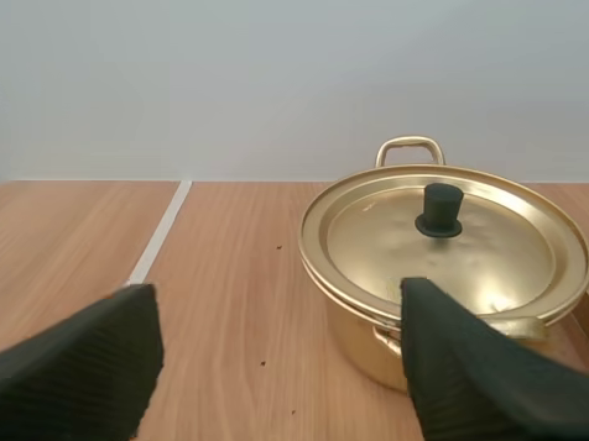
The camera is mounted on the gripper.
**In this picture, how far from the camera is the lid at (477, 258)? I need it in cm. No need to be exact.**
The range from the camera to the lid at (477, 258) is 26 centimetres.

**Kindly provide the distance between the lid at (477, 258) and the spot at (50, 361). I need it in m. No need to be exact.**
The actual distance between the lid at (477, 258) and the spot at (50, 361) is close to 0.22 metres.

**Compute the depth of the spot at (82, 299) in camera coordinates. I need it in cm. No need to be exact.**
The z-distance from the camera to the spot at (82, 299) is 36 centimetres.

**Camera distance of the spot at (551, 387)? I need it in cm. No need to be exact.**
The distance from the camera to the spot at (551, 387) is 7 centimetres.

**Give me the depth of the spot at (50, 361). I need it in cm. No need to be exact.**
In camera coordinates, the spot at (50, 361) has a depth of 9 centimetres.

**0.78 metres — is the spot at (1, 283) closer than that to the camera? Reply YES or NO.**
YES

